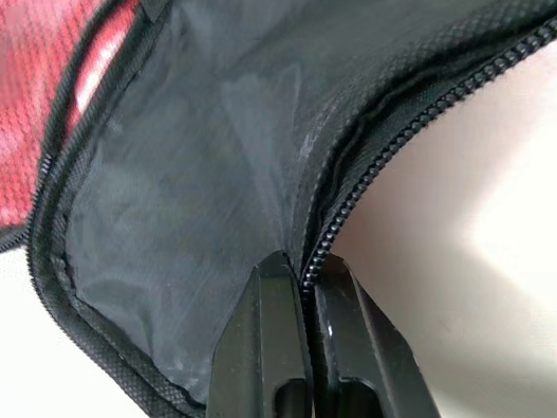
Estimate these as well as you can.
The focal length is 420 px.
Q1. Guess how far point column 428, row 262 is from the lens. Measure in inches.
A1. 4.1

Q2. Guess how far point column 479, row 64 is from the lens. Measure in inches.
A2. 2.8

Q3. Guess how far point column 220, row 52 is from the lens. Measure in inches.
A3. 5.2

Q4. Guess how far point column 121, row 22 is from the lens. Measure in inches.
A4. 5.9

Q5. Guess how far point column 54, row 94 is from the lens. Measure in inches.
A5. 6.2

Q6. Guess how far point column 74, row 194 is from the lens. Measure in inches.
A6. 5.8

